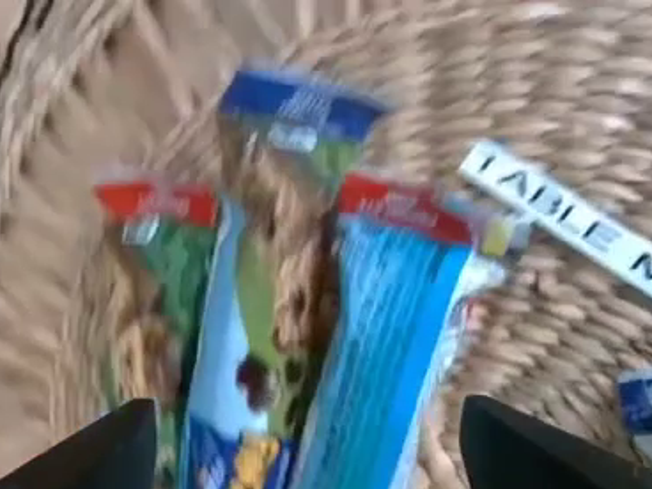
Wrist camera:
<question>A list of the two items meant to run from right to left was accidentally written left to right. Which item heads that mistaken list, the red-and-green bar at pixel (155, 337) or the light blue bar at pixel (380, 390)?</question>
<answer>the red-and-green bar</answer>
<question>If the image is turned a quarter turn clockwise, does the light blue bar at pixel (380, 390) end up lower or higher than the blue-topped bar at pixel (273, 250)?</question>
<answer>lower</answer>
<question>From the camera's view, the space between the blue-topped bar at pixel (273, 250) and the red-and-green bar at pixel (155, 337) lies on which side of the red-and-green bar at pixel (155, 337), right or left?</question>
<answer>right</answer>
